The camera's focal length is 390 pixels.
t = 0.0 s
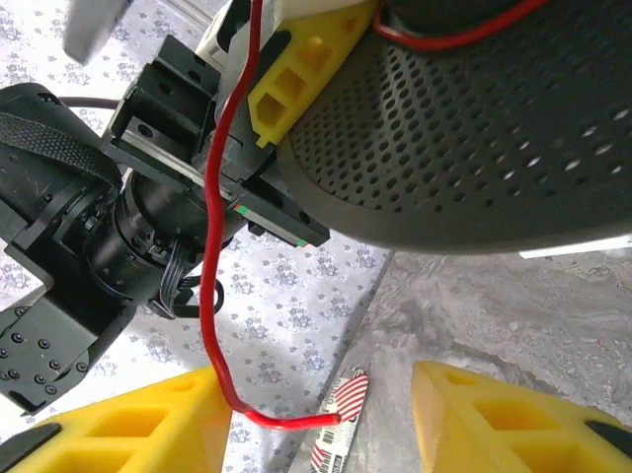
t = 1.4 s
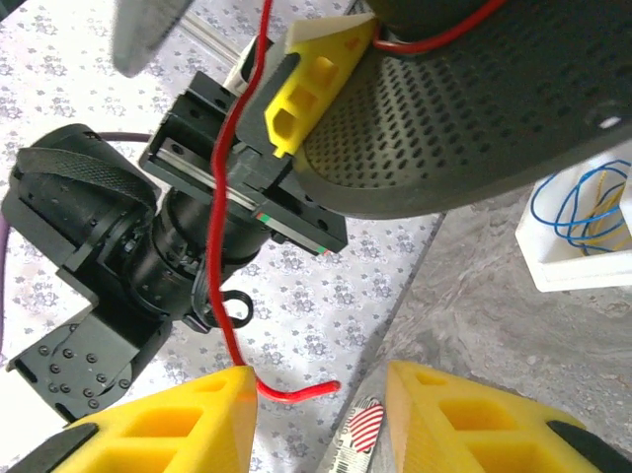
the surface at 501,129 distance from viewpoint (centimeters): 8
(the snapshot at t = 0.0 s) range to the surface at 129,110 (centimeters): 15
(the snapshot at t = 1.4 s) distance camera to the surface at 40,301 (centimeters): 65
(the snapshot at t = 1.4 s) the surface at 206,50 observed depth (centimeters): 82
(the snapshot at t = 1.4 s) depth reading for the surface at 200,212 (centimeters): 19
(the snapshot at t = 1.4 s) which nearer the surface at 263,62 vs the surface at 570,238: surface at 263,62
